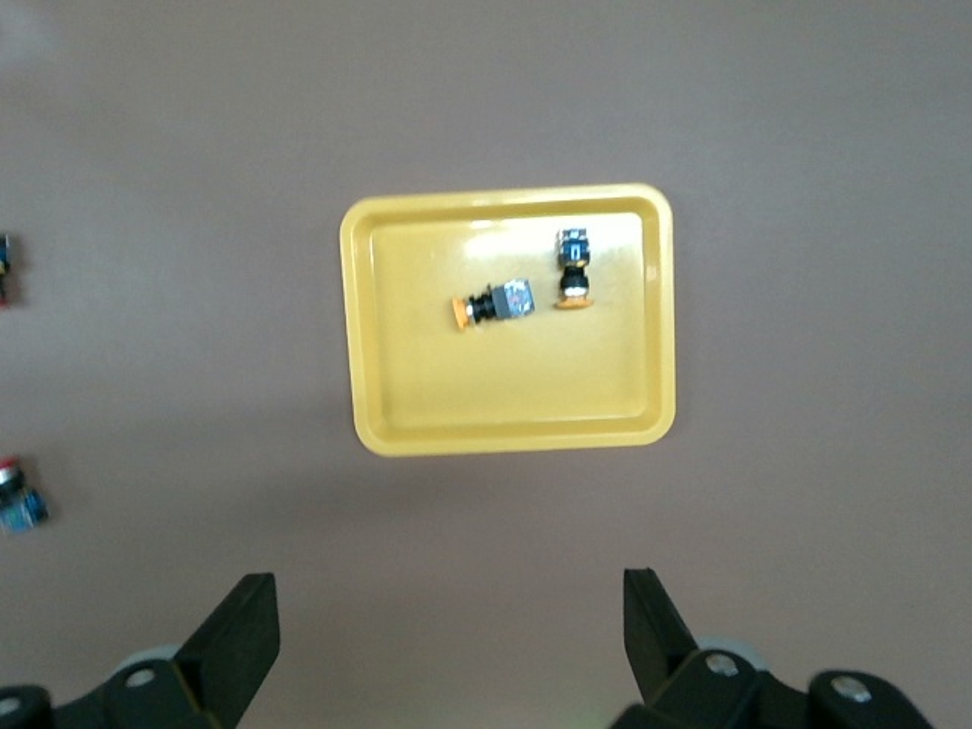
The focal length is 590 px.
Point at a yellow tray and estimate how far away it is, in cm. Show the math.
Position in the image: (544, 380)
Edges: (347, 328), (673, 313)
Size in pixels = √((673 - 347)² + (328 - 313)²) = 326 px
Physical size ≈ 33.3 cm
Distance from the camera = focal length × physical size / size in pixels = 590 × 33.3 / 326 = 60.3 cm
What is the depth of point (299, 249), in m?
0.62
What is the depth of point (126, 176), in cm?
61.7
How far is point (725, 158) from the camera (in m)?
0.59
